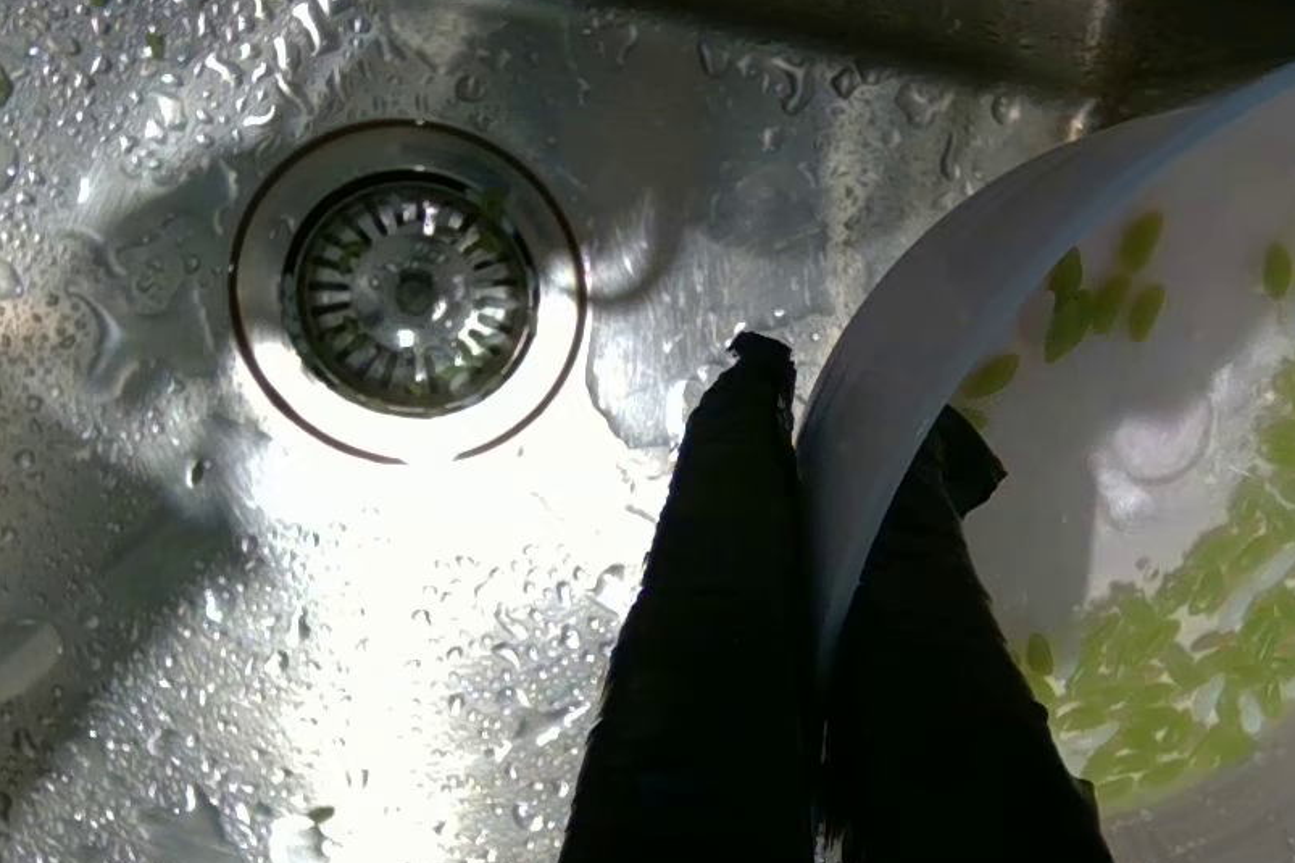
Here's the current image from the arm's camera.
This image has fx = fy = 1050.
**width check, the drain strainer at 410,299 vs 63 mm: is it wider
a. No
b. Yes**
b

